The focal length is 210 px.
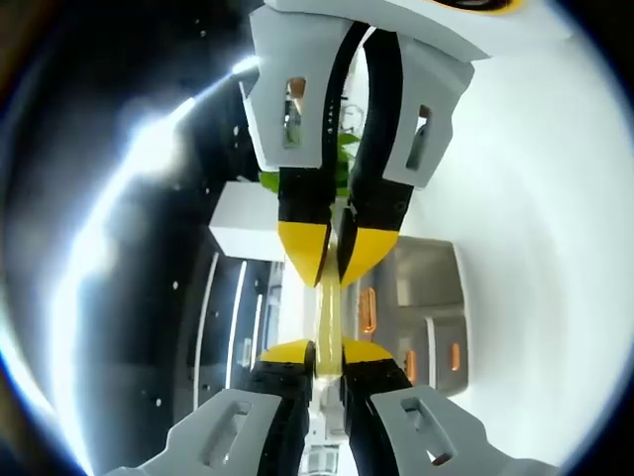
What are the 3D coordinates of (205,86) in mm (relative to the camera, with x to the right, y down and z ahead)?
(-1800, -2397, 2230)

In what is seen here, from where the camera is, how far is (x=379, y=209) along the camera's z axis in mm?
82

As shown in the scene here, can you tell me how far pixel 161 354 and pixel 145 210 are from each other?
71.50 inches

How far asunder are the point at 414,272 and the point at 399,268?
0.022 metres

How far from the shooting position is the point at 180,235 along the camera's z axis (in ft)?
8.115

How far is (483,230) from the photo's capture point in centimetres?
21.7

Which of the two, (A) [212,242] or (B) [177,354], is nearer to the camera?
(B) [177,354]

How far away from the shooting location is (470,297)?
0.751 feet

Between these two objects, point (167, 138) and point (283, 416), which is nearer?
point (283, 416)

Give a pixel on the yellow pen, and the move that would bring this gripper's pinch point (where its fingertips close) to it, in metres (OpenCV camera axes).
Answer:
[329, 307], offset (0.006, -0.019, -0.028)

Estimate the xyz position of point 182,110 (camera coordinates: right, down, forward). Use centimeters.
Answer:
(-160.1, -150.8, 168.0)

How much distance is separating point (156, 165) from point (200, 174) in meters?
0.958

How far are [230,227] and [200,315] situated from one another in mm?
1569

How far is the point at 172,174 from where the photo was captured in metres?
2.158

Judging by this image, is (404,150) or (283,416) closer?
(283,416)

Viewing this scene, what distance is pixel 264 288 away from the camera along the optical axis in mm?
4763

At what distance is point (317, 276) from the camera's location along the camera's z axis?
0.103 m

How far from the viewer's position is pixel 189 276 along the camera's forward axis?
8.884 ft
